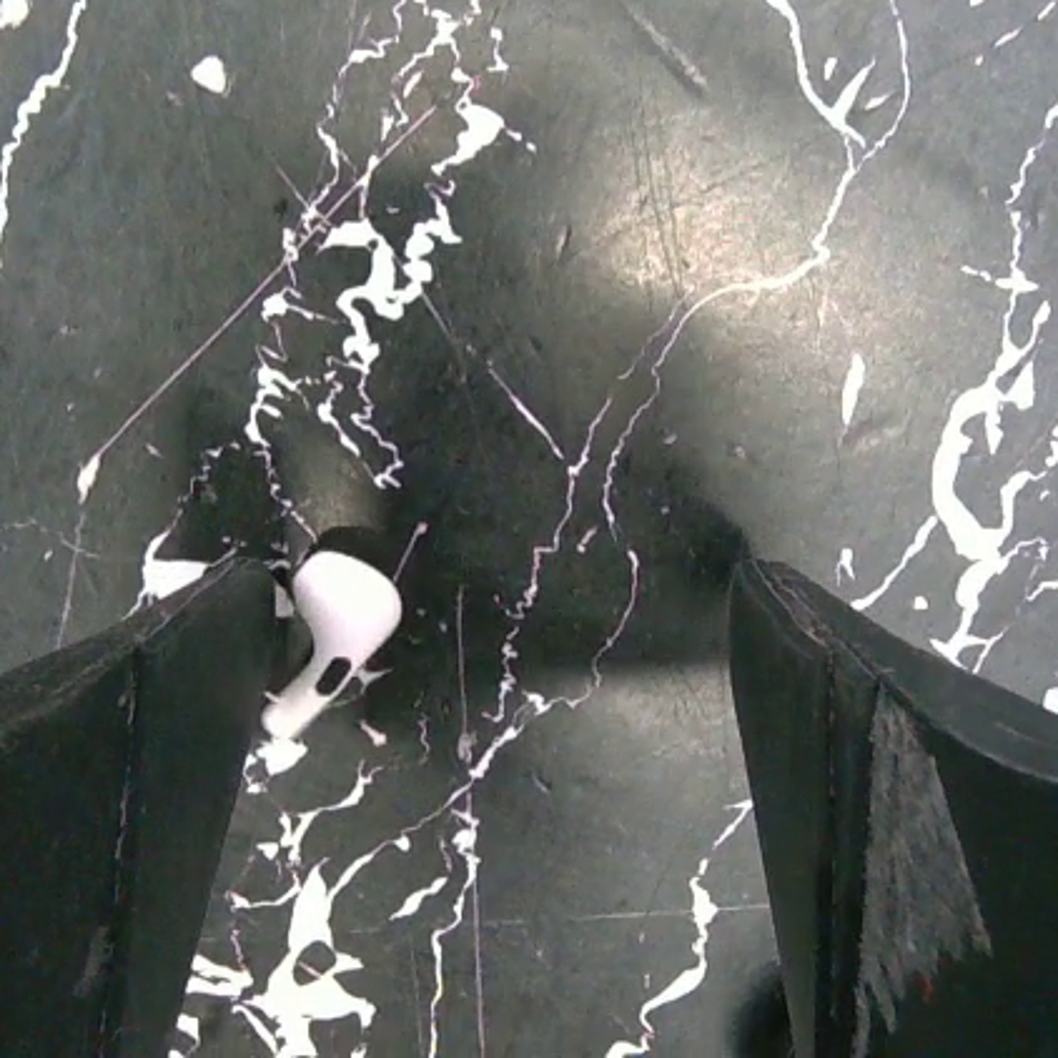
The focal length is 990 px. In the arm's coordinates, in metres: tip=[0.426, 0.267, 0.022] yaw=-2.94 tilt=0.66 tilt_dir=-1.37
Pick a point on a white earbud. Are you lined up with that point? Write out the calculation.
White earbud: at (347, 605)
Where the gripper would land if lowered straight down: (500, 566)
Error right in the picture ≈ -0.024 m
Error up in the picture ≈ -0.006 m
Picture right, in the arm's axes = (cos(yaw), sin(yaw)) = (cos(-2.94), sin(-2.94)) = (-0.980, -0.200)
Picture up, in the arm's axes = (-sin(yaw), cos(yaw)) = (0.200, -0.980)
Move = error right × picture right + error up × picture up = -0.024 × (-0.980, -0.200) + (-0.006) × (0.200, -0.980) = (0.022, 0.011) m
New position = tip + move = (0.426, 0.267) + (0.022, 0.011) = (0.448, 0.278) m
Distance to move = √(0.022² + 0.011²) = 0.025 m
Lined up (within 0.02 m)? 0.025 ≥ 0.02, so no
